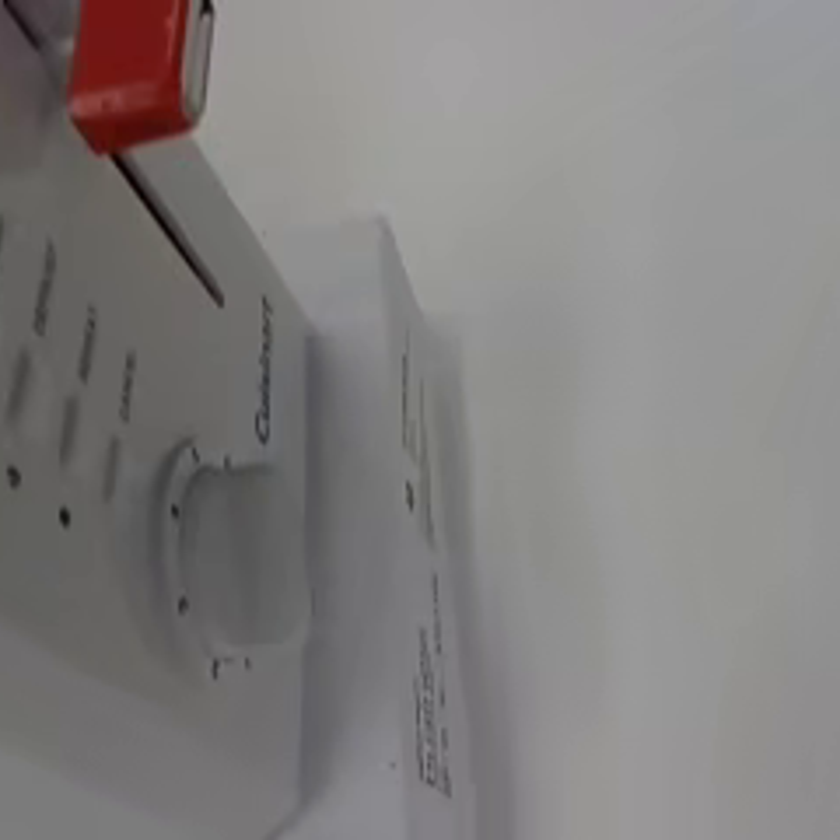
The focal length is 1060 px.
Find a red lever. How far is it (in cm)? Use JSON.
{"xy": [141, 61], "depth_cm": 17.1}
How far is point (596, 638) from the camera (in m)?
0.30
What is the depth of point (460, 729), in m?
0.29
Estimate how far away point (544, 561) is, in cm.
31.4
